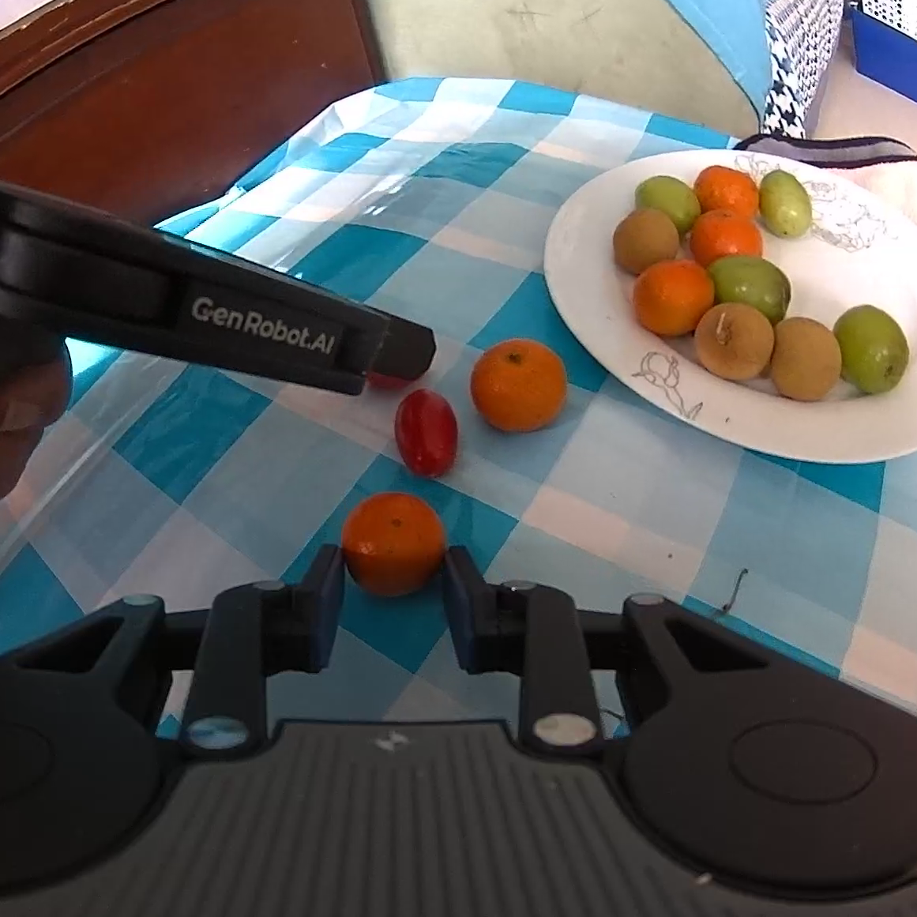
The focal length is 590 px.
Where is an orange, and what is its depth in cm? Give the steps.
Position in the image: (518, 384)
Edge pixels: (470, 385), (566, 385)
Size in pixels = 566 - 470 = 96 px
True size ≈ 3.2 cm
Distance from the camera = focal length × true size / size in pixels = 590 × 3.2 / 96 = 19.7 cm
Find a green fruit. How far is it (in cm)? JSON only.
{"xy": [870, 337], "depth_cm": 14.8}
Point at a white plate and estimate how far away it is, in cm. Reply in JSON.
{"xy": [861, 252], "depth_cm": 20.3}
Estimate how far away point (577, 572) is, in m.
0.161
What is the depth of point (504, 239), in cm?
27.3
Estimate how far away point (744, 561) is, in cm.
14.8
